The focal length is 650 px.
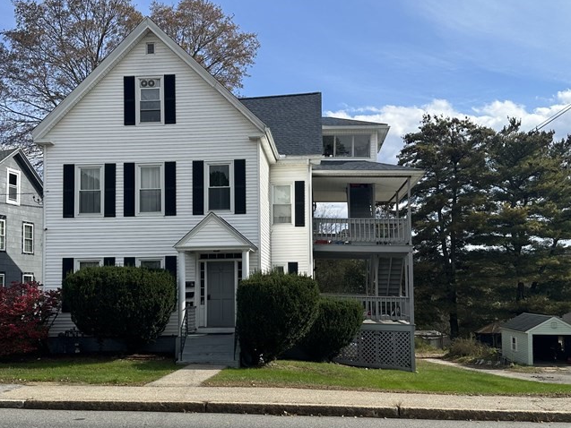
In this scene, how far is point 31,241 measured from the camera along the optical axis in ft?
107

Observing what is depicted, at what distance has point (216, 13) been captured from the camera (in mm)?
35644

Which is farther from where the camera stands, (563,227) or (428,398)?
(563,227)

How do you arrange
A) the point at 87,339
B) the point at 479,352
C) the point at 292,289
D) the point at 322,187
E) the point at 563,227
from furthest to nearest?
the point at 563,227 → the point at 479,352 → the point at 322,187 → the point at 87,339 → the point at 292,289

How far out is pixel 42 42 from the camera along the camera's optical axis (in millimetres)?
33681

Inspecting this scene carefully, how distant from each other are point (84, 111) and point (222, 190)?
522 centimetres

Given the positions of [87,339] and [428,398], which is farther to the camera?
[87,339]

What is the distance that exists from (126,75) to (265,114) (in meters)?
6.68

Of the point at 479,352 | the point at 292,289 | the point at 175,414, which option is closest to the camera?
the point at 175,414

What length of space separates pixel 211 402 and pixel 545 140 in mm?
41316

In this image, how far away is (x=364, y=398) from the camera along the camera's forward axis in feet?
37.4

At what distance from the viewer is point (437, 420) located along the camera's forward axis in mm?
10067

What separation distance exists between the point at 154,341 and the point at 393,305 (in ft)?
30.8

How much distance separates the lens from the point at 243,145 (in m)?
20.5

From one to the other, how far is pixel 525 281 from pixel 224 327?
28.8 metres

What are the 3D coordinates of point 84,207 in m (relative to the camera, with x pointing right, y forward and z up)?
(-6.47, 20.56, 0.22)

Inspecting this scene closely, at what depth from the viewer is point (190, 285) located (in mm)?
19558

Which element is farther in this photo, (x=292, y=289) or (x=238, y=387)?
(x=292, y=289)

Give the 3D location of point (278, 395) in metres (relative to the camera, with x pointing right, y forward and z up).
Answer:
(-0.13, 11.45, -3.27)

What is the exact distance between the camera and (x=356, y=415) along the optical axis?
33.8ft

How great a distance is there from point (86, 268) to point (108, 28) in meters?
20.4

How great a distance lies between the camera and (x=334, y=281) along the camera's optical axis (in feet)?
194

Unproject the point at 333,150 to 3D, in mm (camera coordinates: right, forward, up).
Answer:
(1958, 27103, 2606)
